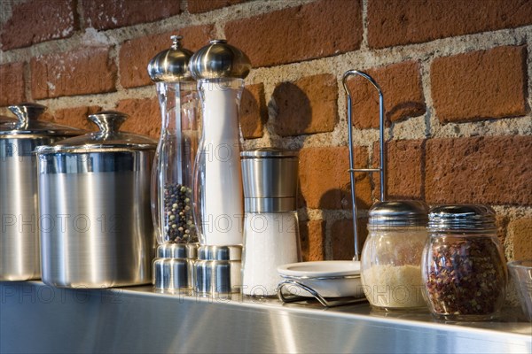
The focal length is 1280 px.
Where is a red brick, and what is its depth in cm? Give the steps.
Position in the image: (481, 84)
Opposite edges: (432, 95), (526, 75)
Size in pixels = √((526 - 432)² + (95 - 75)²) = 96 px
Real size ≈ 9.5 cm
Distance = focal length · real size / size in pixels = 1280 · 9.5 / 96 = 126.7 cm
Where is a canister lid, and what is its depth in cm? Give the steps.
Position in the image: (103, 137)
Opposite edges: (37, 148), (153, 140)
Size in pixels = √((153 - 37)² + (148 - 140)²) = 116 px
Real size ≈ 12.9 cm
Distance = focal length · real size / size in pixels = 1280 · 12.9 / 116 = 142.3 cm
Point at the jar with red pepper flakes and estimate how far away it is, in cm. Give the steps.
Position in the image: (464, 264)
Opposite edges: (459, 204), (468, 319)
Size in pixels = √((468 - 459)² + (319 - 204)²) = 115 px
Real size ≈ 10.5 cm
Distance = focal length · real size / size in pixels = 1280 · 10.5 / 115 = 116.9 cm
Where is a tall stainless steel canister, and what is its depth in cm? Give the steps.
Position in the image: (97, 208)
Opposite edges: (92, 286), (103, 112)
Size in pixels = √((103 - 92)² + (286 - 112)²) = 174 px
Real size ≈ 19.1 cm
Distance = focal length · real size / size in pixels = 1280 · 19.1 / 174 = 140.5 cm
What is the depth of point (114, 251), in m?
1.397
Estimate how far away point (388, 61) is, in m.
1.334
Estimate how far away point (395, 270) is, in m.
1.201
